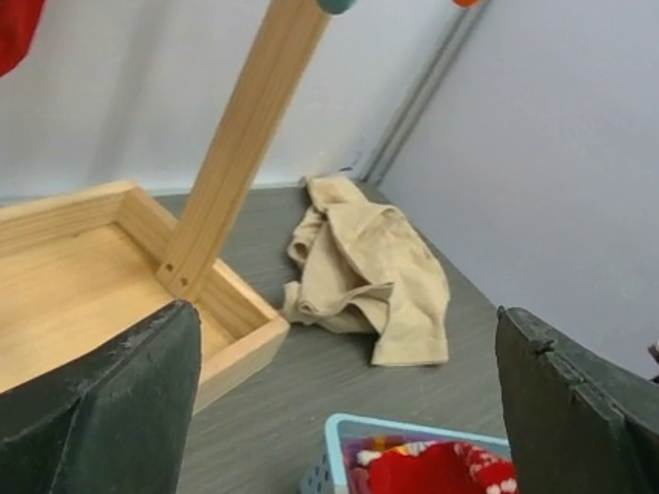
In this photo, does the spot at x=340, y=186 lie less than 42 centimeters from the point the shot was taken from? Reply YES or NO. NO
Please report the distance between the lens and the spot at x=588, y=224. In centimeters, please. Around 88.0 centimeters.
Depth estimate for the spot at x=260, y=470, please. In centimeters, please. It's 55.9 centimeters away.
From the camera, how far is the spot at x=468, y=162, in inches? That's 39.1 inches.
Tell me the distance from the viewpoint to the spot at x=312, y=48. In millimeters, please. About 520 millimeters from the camera.
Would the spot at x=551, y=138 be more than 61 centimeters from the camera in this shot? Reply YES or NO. YES
